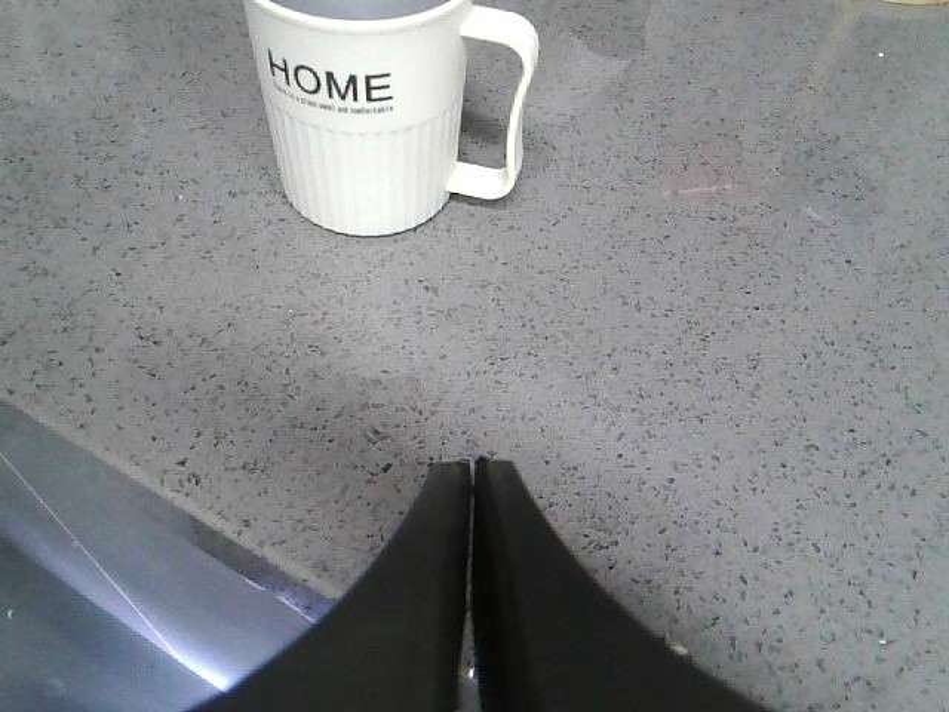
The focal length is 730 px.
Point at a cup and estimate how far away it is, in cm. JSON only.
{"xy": [361, 74], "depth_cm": 25.0}
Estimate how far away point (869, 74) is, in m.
0.420
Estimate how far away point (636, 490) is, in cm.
24.4
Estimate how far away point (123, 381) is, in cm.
26.2
